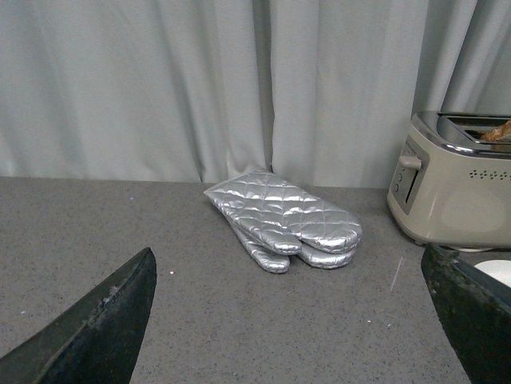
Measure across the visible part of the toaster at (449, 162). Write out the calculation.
True size ~ 23.4 cm
Edges: (449, 113), (449, 246)
Size in pixels = 246 - 113 = 133 px
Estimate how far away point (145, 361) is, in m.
0.361
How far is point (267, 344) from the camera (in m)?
0.382
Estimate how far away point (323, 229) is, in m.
0.504
